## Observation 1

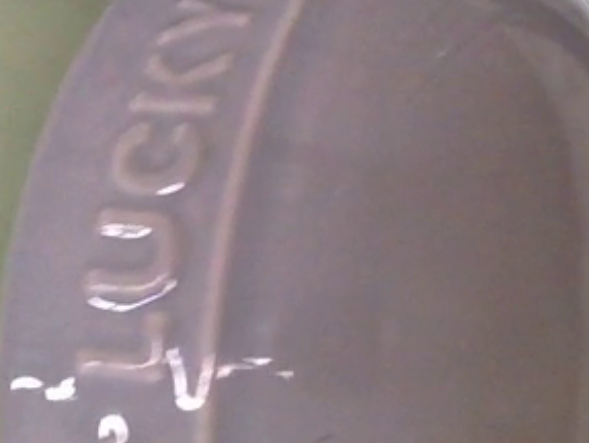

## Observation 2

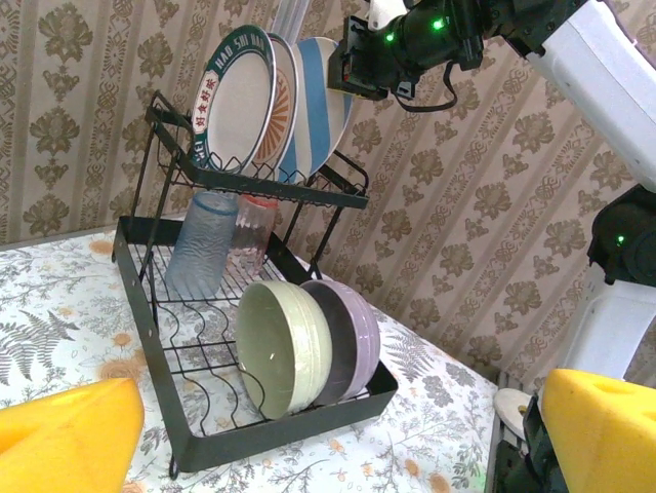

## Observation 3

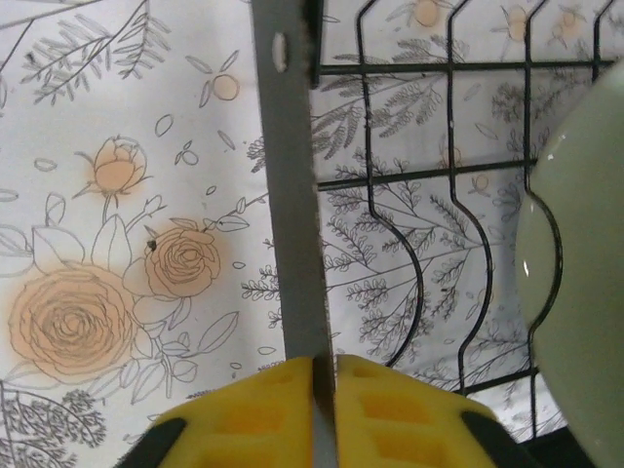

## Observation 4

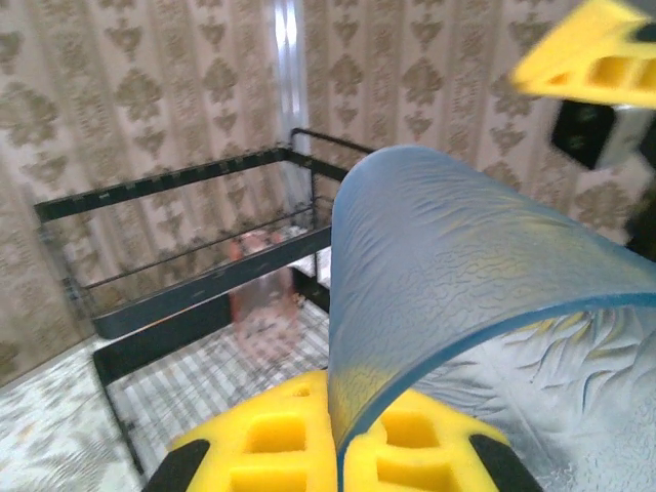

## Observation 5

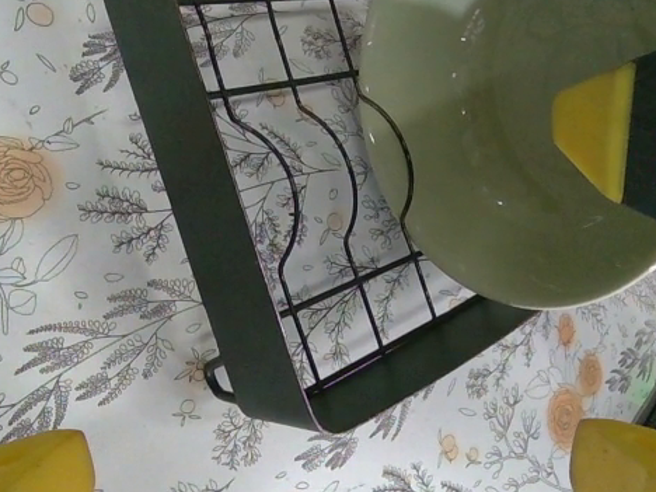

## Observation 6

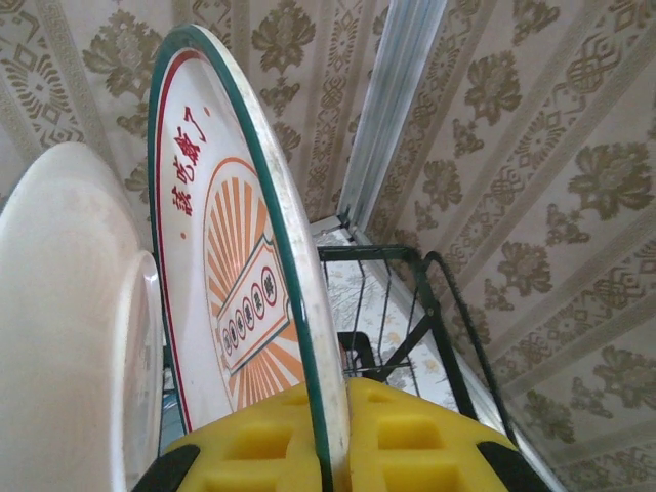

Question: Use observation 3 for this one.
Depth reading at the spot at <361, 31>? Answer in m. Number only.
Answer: 0.15

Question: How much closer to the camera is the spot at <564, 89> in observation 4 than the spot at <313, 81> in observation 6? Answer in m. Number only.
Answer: 0.31

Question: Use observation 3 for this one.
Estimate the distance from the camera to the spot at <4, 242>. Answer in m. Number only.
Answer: 0.12

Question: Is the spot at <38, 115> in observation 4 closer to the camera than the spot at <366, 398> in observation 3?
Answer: nope

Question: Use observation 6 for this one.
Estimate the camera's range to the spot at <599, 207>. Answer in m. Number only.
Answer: 0.35

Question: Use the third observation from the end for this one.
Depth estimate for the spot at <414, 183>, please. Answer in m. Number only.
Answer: 0.12

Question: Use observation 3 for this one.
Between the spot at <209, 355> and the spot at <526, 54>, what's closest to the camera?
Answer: spot at <209, 355>

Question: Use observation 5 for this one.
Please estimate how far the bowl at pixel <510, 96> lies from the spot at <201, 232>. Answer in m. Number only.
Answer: 0.14

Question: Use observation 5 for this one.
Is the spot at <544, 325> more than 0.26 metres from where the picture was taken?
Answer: yep

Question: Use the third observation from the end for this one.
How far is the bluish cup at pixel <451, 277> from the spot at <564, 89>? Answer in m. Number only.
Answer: 0.10

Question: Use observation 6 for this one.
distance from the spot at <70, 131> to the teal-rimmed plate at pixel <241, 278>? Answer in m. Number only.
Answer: 0.29

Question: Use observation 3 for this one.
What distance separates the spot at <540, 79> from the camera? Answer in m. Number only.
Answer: 0.18

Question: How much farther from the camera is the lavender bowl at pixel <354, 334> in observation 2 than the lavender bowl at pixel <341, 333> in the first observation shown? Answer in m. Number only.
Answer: 0.37

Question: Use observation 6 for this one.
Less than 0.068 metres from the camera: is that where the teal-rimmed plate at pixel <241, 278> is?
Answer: nope

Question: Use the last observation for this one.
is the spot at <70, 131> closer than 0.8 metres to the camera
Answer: yep

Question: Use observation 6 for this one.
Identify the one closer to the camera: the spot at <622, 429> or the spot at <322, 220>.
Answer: spot at <622, 429>

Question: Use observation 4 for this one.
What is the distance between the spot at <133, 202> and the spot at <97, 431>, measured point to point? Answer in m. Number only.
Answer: 0.31

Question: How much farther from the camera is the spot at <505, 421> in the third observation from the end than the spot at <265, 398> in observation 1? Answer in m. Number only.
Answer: 0.05

